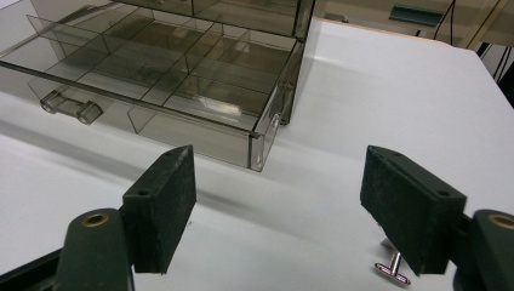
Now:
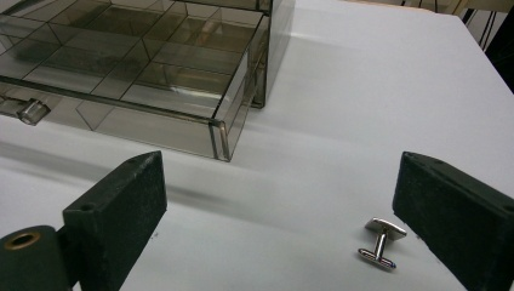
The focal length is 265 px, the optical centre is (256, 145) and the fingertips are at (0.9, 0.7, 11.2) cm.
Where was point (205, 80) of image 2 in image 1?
[236, 95]
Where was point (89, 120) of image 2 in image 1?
[135, 124]
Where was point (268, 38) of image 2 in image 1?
[299, 61]
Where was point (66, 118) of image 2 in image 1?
[114, 120]
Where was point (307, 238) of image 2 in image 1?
[326, 249]
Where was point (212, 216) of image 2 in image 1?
[239, 221]
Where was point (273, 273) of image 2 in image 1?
[294, 279]
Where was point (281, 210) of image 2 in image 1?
[303, 221]
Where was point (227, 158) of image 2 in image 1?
[259, 168]
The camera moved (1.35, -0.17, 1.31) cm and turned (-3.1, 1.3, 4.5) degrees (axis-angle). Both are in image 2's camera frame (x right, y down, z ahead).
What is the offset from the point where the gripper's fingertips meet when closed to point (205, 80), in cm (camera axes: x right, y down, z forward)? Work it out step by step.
Match in image 1: (236, 95)
Lens distortion: small
With the camera's turn undone = (236, 95) rotated by (3.1, -1.3, -4.5) degrees = (225, 82)
Shift in x = 225 - 205 = 20 px
Pixels from centre = 225 - 256 = -31 px
Depth = (focal length * move right - pixels from centre * move ahead) / shift = (265 * 1.35 - (-31) * 1.31) / 20 = (357.75 - (-40.61)) / 20 = 398.36 / 20 = 19.9 cm
Right of the camera = (x - centre x) * depth / focal length = (205 - 256) * 19.9 / 265 = -3.8 cm
Down from the camera = (y - centre y) * depth / focal length = (80 - 145) * 19.9 / 265 = -4.9 cm
From the fingertips = (right, down, depth) - fingertips = (-3.8, -4.9, 19.9) - (0.9, 0.7, 11.2) = (-4.7, -5.6, 8.7) cm
If I closed now, would that point be between the fingertips? no
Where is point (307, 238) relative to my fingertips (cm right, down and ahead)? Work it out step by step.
Match in image 1: (326, 249)
Lens distortion: small
With the camera's turn undone = (326, 249) rotated by (3.1, -1.3, -4.5) degrees = (326, 227)
Shift in x = 326 - 307 = 19 px
Pixels from centre = 326 - 256 = 70 px
Depth = (focal length * move right - pixels from centre * move ahead) / shift = (265 * 1.35 - 70 * 1.31) / 19 = (357.75 - 91.7) / 19 = 266.05 / 19 = 14.0 cm
Right of the camera = (x - centre x) * depth / focal length = (307 - 256) * 14.0 / 265 = 2.7 cm
Down from the camera = (y - centre y) * depth / focal length = (238 - 145) * 14.0 / 265 = 4.9 cm
From the fingertips = (right, down, depth) - fingertips = (2.7, 4.9, 14.0) - (0.9, 0.7, 11.2) = (1.8, 4.2, 2.8) cm
If I closed now, would that point be between the fingertips? no
